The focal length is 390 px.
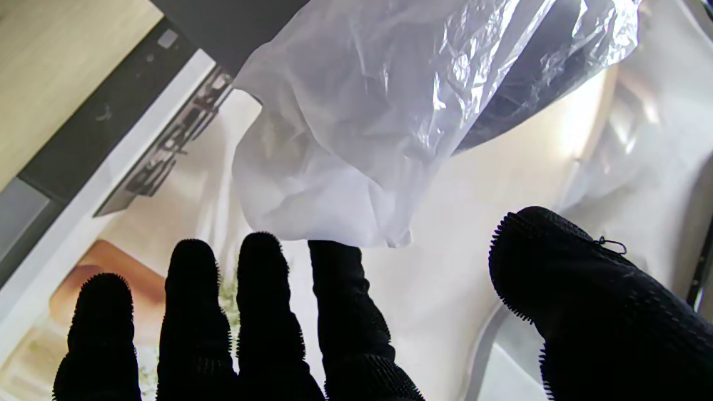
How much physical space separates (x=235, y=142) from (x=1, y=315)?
0.349 meters

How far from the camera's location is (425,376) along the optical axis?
22.23 inches

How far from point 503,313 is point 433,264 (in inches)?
6.74

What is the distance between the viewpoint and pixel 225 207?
1.668 ft

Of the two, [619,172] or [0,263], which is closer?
[0,263]

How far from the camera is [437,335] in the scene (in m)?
0.578

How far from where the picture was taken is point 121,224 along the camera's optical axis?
459 mm

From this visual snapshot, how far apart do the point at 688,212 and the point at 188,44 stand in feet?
3.227

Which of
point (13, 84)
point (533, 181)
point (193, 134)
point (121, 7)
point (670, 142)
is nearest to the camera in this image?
point (13, 84)

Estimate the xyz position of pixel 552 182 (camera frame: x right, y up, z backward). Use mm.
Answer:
(333, 33, -725)

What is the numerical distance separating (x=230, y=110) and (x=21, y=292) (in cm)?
34.3

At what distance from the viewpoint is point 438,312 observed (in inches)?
22.98

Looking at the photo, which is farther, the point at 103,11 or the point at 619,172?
the point at 619,172

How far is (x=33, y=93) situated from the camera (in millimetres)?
342

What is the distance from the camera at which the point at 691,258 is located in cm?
83.7

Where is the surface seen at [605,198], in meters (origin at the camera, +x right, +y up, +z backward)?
(0.458, 0.005, -0.794)

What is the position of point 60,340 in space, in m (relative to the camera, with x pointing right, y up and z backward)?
(-0.350, -0.167, -0.422)

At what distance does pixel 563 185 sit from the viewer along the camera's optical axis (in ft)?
2.417

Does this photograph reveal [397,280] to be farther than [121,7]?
Yes

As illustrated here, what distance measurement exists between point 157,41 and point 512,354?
2.455 ft

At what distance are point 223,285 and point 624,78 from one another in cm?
88.8

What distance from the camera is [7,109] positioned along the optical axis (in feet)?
1.047

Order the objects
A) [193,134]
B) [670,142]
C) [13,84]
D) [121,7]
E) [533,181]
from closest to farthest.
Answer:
[13,84], [121,7], [193,134], [533,181], [670,142]
